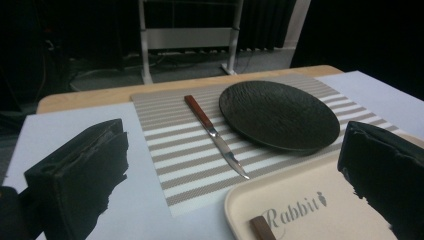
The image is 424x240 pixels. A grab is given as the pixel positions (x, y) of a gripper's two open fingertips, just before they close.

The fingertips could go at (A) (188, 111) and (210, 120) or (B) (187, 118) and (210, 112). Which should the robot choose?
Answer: B

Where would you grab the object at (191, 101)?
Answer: [[190, 119], [209, 115]]

